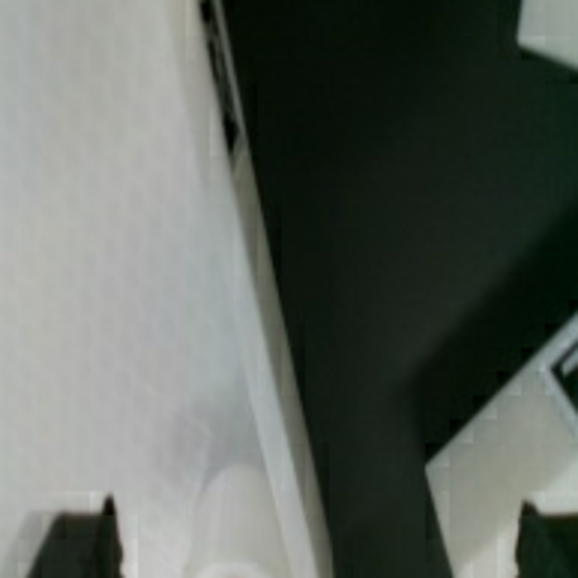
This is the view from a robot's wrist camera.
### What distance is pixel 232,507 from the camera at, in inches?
5.5 inches.

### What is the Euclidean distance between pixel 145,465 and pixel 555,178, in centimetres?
Just about 13.1 centimetres.

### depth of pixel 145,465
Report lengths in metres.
Estimated at 0.151 metres.

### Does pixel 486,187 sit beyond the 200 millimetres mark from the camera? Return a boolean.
False

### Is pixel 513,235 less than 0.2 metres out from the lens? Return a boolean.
True

